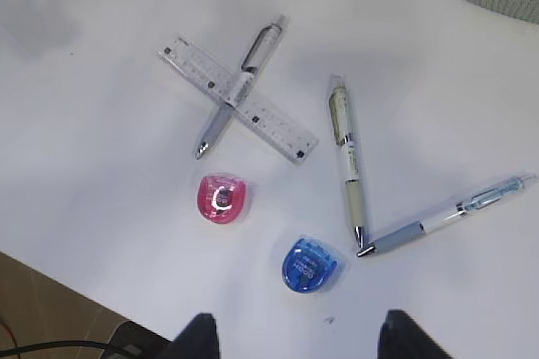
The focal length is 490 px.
1.8 cm of clearance, enough for the pink sharpener seen at (221, 191)? Yes or no? No
Can I get the width of the blue pencil sharpener seen at (309, 263)? No need to be exact. 4 cm
Range to the pink sharpener seen at (221, 191)? No need to be exact. 41 cm
